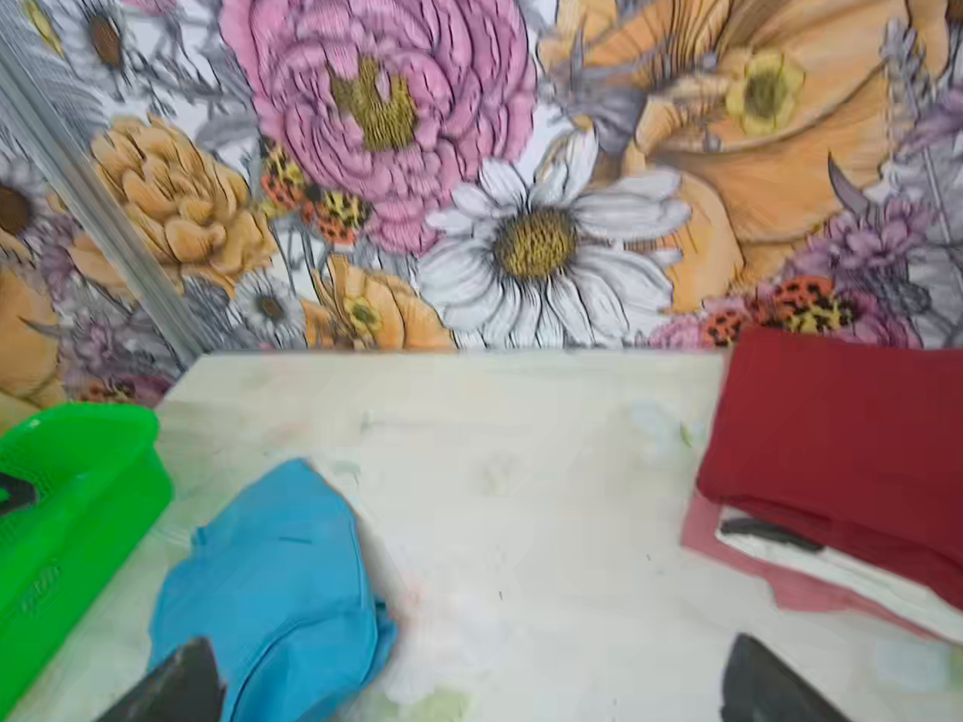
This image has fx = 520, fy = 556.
[request] Along the approach vector, what's the offset from the TCP to the dark red folded t-shirt located at (894, 464), in cm?
[reply] 24.6 cm
[request] Is the dark red folded t-shirt located at (894, 464) on the left or right of the gripper as seen in the photo?
[reply] Right
